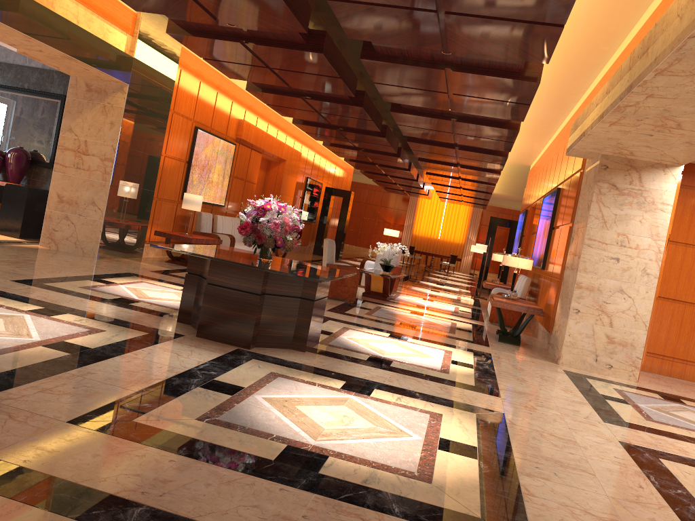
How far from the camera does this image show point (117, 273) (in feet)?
26.9

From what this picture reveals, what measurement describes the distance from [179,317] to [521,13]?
4.17 metres

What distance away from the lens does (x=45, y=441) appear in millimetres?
2747

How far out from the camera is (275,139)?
15.8 metres

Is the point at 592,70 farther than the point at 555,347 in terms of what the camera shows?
Yes

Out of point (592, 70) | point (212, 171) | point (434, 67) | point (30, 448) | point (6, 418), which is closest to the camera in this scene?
point (30, 448)

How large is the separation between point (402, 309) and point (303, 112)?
4394 mm

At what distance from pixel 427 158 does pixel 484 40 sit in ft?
30.0

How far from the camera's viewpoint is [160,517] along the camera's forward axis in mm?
2294

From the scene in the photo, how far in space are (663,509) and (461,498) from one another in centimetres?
128

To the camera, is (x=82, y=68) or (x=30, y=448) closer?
(x=30, y=448)

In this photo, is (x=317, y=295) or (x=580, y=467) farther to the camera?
(x=317, y=295)

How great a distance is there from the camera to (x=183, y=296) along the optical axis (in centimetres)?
584

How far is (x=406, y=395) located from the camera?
15.7 feet

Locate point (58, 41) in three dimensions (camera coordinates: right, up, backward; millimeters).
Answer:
(-3672, 2477, -7646)

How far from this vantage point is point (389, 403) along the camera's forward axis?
4430 mm

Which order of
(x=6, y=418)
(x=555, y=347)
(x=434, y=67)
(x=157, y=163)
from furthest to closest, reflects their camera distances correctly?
(x=157, y=163) > (x=555, y=347) > (x=434, y=67) > (x=6, y=418)

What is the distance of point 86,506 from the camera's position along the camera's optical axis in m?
2.27

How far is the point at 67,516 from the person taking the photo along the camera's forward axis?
218 cm

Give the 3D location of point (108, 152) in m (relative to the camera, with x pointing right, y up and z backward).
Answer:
(-3.69, 1.30, -9.31)

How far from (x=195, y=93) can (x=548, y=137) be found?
8.10m

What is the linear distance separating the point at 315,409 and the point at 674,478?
241cm

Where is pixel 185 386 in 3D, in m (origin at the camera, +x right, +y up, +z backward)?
(-1.06, -0.98, -3.93)
